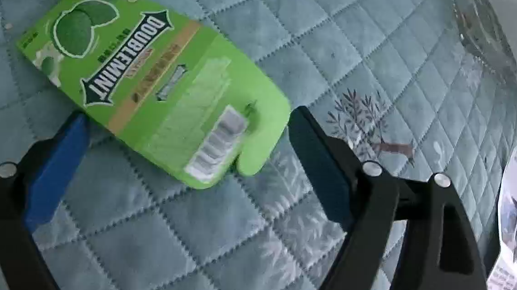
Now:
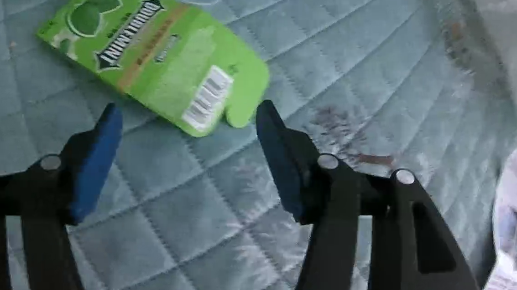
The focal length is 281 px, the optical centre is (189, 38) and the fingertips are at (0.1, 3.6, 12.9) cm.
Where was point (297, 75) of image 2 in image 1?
[320, 57]
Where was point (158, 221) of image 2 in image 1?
[177, 221]
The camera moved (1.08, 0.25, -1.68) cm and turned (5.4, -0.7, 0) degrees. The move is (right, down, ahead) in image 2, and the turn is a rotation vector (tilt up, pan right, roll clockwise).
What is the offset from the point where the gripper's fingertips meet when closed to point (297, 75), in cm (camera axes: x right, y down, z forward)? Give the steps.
Match in image 1: (320, 57)
Lens distortion: too large to triangulate
Depth by eye ≈ 16.7 cm
Right of the camera ≈ 6.8 cm
Down from the camera ≈ 2.3 cm
Offset = (right, down, depth) − fingertips = (6.8, 2.3, 16.7) − (0.1, 3.6, 12.9) = (6.7, -1.3, 3.8) cm
Between the fingers? no
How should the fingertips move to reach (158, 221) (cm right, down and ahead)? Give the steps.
Match in image 1: (177, 221)
Lens distortion: noticeable, but triangulation still works here
Without the rotation = (177, 221) rotated by (-5.4, 0.7, 0) degrees = (180, 261)
Parallax in y = 261 − 221 = 40 px
Pixels from centre = 261 − 38 = 223 px
Depth = (focal length × move down − pixels from centre × move ahead) / parallax = (281 × 0.25 − 223 × (-1.68)) / 40 = (70.25 − (-374.64)) / 40 = 444.89 / 40 = 11.1 cm
Right of the camera ≈ -1.5 cm
Down from the camera ≈ 8.6 cm
Offset = (right, down, depth) − fingertips = (-1.5, 8.6, 11.1) − (0.1, 3.6, 12.9) = (-1.6, 5.0, -1.8) cm
Between the fingers? no
